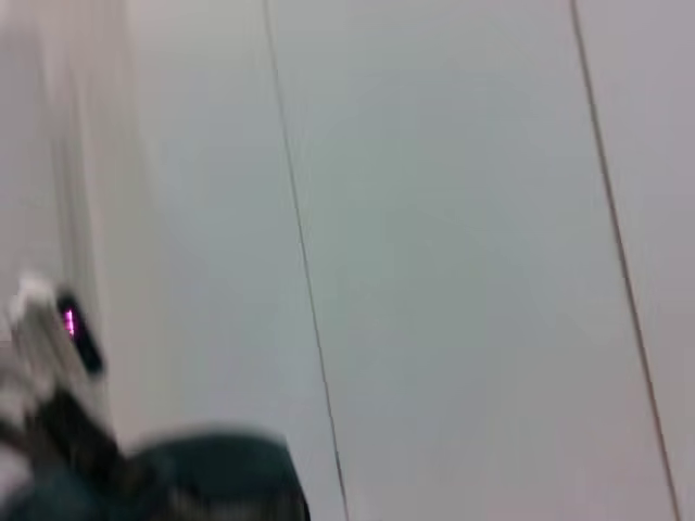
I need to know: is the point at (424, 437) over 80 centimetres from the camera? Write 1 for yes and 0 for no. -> 0
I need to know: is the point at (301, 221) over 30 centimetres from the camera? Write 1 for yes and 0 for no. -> 1
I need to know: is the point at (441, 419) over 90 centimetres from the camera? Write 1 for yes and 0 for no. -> 0
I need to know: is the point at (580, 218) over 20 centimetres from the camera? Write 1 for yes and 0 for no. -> 1
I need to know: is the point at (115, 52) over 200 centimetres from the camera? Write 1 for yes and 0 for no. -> 0
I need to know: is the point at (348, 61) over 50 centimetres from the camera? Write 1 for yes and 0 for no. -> 1
